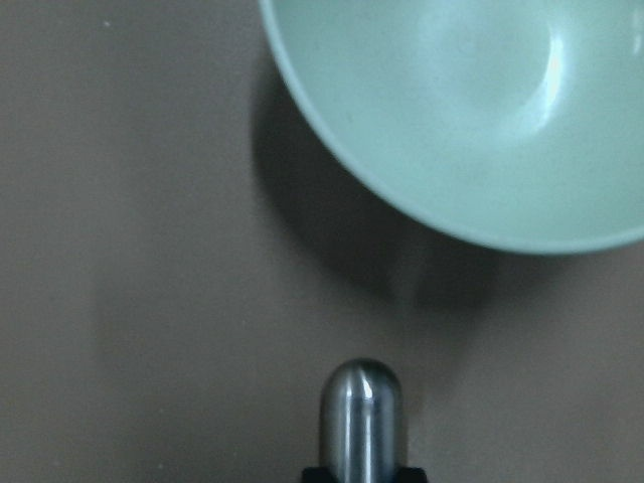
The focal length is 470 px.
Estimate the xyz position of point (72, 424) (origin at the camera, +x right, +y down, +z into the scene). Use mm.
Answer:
(-84, 62, 156)

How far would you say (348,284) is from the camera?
15.9cm

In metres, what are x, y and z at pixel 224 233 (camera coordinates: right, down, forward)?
(-0.033, -0.002, 0.156)

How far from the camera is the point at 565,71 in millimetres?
152

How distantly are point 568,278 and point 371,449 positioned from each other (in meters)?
0.09

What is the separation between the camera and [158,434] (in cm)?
15.8

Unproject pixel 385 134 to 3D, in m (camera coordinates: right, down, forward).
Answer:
(0.019, -0.032, 0.141)

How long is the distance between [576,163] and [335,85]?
2.94 inches

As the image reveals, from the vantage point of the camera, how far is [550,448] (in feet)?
0.54

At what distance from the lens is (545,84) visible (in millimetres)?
153

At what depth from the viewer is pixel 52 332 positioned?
0.15 meters

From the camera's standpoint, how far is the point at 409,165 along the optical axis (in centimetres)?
13.5

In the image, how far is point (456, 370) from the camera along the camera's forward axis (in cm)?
16.1

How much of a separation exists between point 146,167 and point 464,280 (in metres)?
0.11

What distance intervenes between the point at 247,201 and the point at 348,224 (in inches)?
1.38

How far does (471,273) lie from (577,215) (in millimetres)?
49

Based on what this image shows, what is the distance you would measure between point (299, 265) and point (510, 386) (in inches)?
3.36

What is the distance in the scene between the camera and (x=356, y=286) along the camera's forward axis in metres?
0.16
